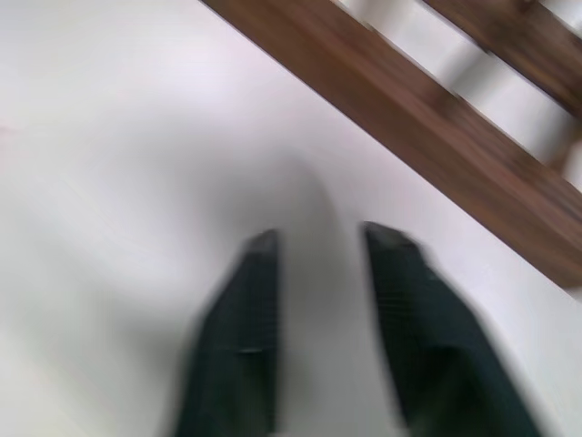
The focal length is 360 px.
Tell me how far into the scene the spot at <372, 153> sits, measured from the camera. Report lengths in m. Depth: 0.132m.
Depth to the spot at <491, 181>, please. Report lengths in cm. The depth is 10.8cm.
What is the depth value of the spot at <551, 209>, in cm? Somewhere near 10.7cm.
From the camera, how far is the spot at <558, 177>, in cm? Close to 10.7cm.
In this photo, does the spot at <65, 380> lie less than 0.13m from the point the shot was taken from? Yes.
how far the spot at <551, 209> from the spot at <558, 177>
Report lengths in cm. Somewhere around 1.0cm.
